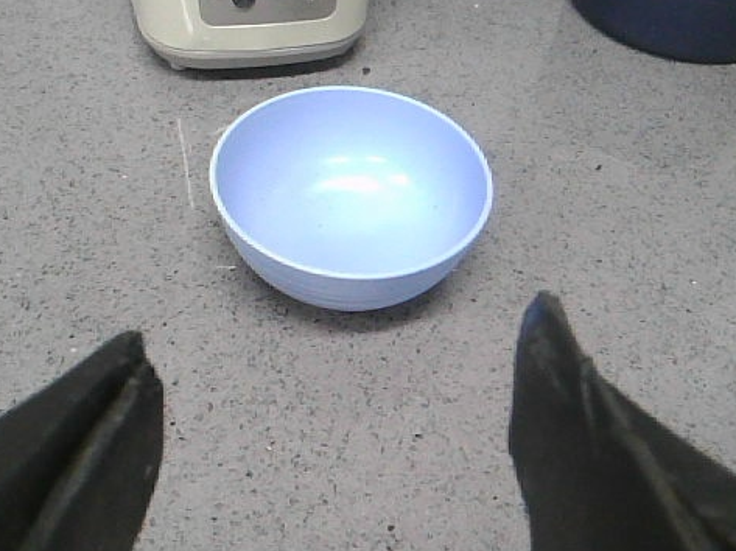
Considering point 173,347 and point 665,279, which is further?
point 665,279

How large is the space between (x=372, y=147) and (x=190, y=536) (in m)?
0.21

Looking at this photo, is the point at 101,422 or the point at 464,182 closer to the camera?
the point at 101,422

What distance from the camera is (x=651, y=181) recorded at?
1.480 feet

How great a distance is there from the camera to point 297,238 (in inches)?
15.43

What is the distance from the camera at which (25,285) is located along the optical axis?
365 millimetres

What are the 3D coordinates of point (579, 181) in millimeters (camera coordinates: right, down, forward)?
(124, -55, 446)

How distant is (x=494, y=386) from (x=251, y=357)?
111mm

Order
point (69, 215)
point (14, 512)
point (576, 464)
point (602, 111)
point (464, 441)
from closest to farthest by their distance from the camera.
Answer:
1. point (14, 512)
2. point (576, 464)
3. point (464, 441)
4. point (69, 215)
5. point (602, 111)

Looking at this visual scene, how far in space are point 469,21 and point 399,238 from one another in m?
0.24

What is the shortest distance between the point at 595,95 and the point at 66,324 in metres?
0.36

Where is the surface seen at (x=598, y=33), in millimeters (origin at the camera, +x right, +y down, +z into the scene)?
(170, -178, 556)

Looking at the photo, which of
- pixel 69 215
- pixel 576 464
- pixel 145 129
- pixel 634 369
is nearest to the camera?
pixel 576 464

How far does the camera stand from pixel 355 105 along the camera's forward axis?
0.40m

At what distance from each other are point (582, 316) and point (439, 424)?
9.7cm

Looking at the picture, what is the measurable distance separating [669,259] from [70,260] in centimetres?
30.9

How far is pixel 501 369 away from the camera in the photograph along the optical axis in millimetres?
357

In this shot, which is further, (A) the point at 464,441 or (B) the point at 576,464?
(A) the point at 464,441

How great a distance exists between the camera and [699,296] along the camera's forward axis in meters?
0.40

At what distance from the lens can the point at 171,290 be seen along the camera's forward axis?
0.37 m

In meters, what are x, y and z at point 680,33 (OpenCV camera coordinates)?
(0.219, -0.170, 0.531)

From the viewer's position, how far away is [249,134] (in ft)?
1.24

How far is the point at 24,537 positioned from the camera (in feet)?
0.25
